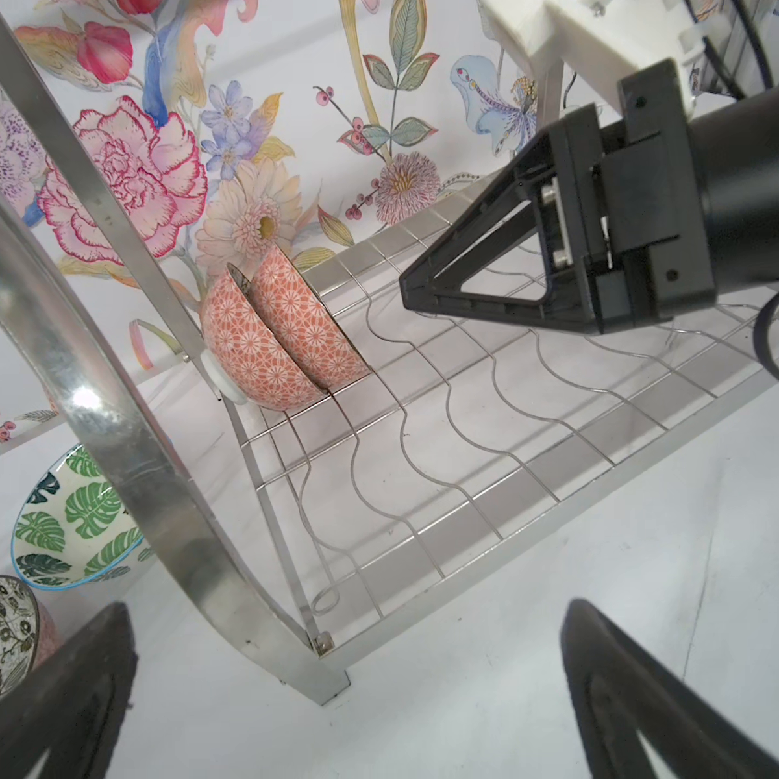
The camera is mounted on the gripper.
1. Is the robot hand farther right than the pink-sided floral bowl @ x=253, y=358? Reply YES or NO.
YES
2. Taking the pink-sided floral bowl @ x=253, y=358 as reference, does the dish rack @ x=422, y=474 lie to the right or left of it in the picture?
Right
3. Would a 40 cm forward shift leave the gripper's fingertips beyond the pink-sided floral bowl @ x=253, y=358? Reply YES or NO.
YES
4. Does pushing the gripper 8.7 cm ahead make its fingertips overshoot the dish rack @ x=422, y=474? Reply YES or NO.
NO
